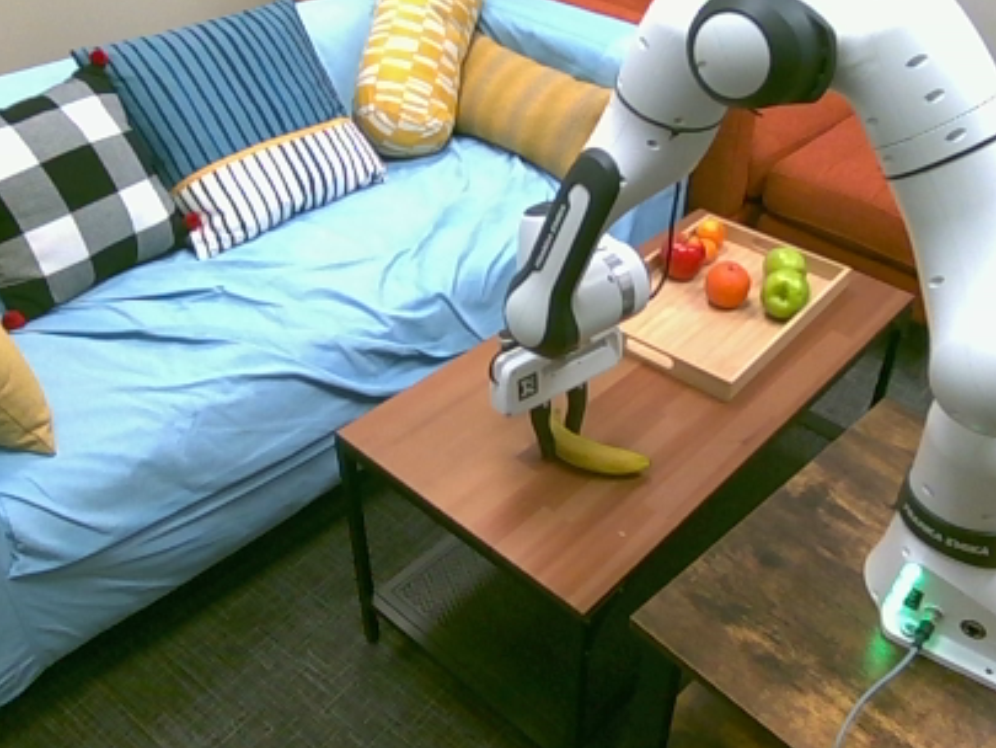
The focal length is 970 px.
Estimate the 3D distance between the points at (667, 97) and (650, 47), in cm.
4.8
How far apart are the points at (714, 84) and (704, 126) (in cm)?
4.7
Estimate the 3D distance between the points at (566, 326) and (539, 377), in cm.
19.6
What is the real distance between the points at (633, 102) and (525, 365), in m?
0.39
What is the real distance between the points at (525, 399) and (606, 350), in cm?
14.0
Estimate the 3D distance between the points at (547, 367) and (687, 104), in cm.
42.8
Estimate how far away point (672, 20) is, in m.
0.89
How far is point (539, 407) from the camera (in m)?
1.25
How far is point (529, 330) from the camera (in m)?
1.06
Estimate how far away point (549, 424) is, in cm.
127.3
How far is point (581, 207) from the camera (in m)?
0.98
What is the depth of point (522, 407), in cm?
122.0
